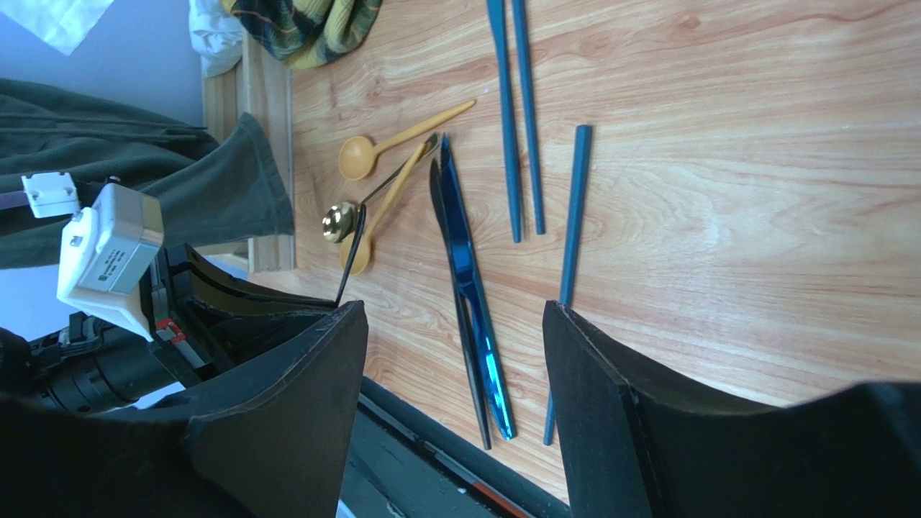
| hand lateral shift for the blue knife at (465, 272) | Right: 0.8 centimeters |
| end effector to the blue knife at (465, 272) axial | 11.8 centimeters |
